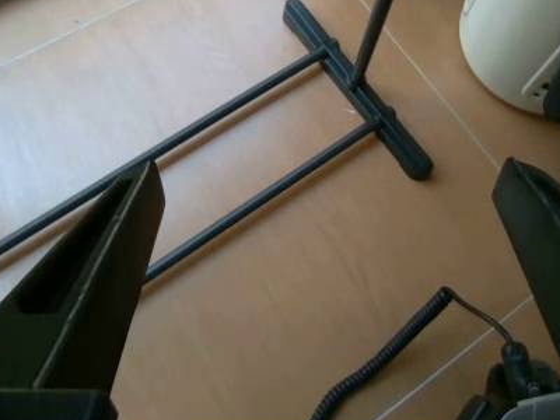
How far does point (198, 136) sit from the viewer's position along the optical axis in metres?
0.768

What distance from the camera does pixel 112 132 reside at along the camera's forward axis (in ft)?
2.501

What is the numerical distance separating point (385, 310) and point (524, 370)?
24.5 centimetres

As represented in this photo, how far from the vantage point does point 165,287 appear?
70.3cm

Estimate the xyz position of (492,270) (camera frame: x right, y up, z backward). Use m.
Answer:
(0.340, -0.097, -0.724)

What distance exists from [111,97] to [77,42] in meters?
0.126

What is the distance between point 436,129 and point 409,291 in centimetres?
28.6

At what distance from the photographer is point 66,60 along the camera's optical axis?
2.602 ft

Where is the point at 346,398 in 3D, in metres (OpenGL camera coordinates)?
(0.097, -0.273, -0.672)

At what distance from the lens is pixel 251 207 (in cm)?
72.2

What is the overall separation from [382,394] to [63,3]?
0.850m

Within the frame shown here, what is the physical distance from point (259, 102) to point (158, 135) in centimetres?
17.8

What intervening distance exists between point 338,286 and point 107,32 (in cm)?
59.3

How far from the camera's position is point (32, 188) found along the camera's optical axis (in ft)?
2.405

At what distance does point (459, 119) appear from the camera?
31.11 inches

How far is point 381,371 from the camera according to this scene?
0.684m

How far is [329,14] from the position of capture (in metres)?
0.838

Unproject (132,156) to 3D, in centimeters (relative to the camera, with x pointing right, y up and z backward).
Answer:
(-23.9, 8.9, -75.2)
